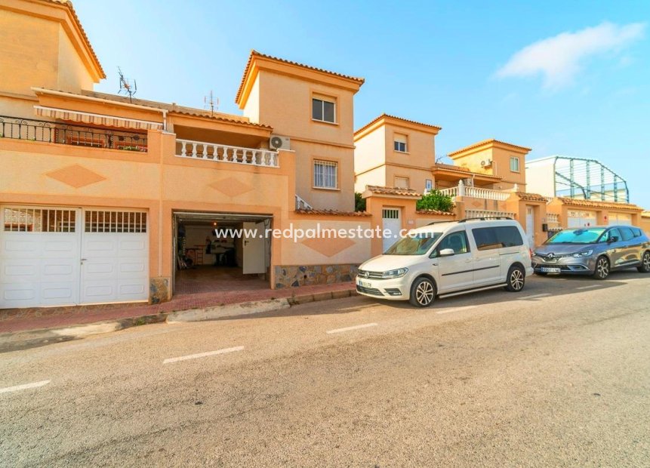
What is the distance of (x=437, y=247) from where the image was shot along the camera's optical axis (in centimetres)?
700

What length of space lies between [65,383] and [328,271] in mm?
7305

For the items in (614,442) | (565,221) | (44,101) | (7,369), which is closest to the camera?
(614,442)

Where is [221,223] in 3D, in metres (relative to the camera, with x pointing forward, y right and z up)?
(15.74, -5.55, 0.59)

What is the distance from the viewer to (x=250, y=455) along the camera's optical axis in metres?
2.21

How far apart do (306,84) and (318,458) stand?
13.7 metres

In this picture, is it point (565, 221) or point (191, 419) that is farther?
point (565, 221)

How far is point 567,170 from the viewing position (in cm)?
3108

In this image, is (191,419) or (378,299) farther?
(378,299)

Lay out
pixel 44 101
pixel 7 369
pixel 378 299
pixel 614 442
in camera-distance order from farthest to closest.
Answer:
pixel 44 101 → pixel 378 299 → pixel 7 369 → pixel 614 442

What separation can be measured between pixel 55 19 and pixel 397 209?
45.4ft

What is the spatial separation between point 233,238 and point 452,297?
45.1 ft

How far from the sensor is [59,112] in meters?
8.73

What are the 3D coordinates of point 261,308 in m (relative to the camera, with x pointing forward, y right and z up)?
(7.41, -1.60, -1.88)

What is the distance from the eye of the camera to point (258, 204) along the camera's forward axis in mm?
9172

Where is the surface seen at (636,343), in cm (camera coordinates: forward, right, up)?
(421, 448, -158)

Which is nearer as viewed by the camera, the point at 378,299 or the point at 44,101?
the point at 378,299

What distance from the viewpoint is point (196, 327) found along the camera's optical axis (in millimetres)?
5938

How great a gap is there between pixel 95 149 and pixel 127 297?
3893mm

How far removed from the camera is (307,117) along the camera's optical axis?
13.0 metres

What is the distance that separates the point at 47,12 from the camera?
10.0 m

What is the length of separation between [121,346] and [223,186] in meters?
5.04

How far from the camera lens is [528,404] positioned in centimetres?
279
